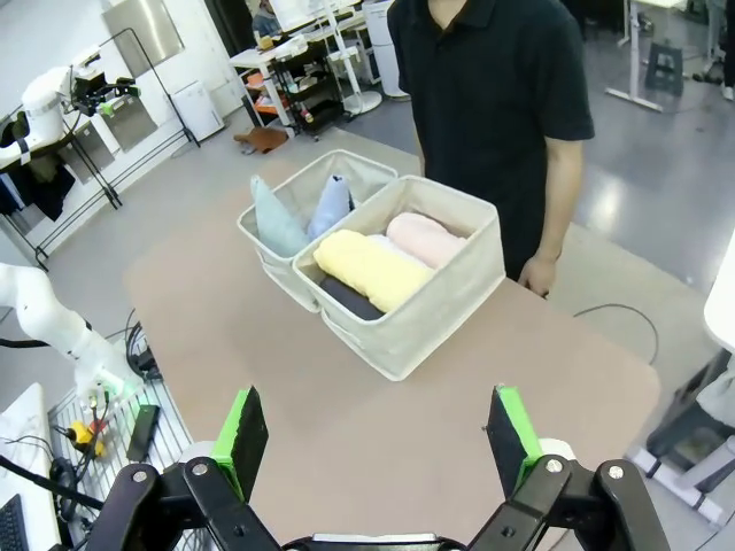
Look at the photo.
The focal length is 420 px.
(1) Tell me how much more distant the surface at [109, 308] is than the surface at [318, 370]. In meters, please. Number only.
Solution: 1.819
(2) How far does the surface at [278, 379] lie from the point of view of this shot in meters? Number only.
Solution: 0.699
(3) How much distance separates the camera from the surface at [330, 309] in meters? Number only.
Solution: 0.609
